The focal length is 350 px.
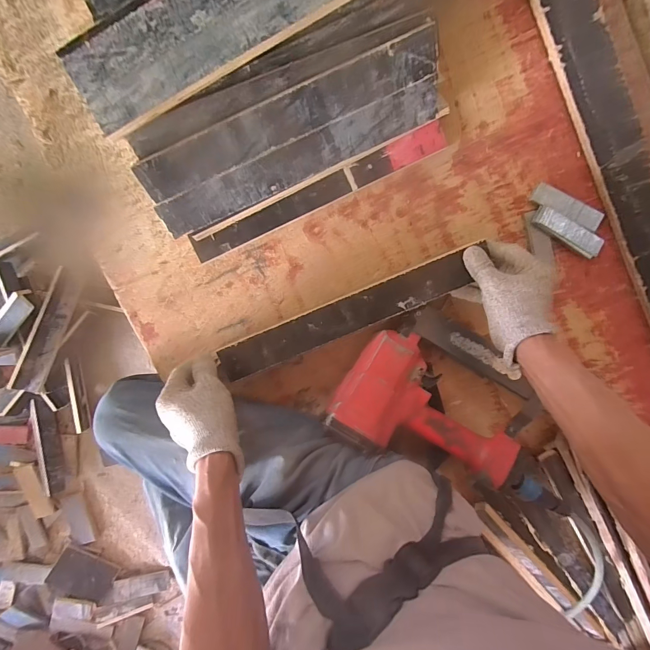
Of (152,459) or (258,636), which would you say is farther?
(152,459)

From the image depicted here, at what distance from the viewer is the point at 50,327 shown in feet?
3.468

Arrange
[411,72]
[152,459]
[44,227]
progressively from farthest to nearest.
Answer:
[44,227] → [152,459] → [411,72]

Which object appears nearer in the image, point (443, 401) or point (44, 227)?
point (443, 401)

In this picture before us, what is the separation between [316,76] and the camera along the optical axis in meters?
0.391

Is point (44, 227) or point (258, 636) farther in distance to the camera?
point (44, 227)

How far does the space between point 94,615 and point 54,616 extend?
0.400 ft

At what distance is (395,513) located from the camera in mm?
386

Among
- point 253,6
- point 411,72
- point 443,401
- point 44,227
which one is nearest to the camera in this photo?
point 253,6

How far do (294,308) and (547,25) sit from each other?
1.609 ft

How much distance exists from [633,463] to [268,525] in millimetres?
378

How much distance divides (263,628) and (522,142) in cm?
64.1

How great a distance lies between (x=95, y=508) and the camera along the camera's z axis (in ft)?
4.104

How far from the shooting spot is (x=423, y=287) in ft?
1.485

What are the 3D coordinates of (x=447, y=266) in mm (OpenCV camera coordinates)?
(155, -74, 448)

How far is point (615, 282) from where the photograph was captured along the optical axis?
1.663 feet

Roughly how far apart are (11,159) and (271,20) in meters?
1.180

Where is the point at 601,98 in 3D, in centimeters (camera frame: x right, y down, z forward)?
(35.6, -29.2, 45.3)

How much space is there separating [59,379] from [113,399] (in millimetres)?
800

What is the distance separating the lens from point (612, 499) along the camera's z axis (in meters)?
0.316

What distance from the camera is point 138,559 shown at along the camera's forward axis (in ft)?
4.275

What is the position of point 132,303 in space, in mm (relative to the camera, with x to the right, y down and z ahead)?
(-282, -31, 516)

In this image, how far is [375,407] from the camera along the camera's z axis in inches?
17.66
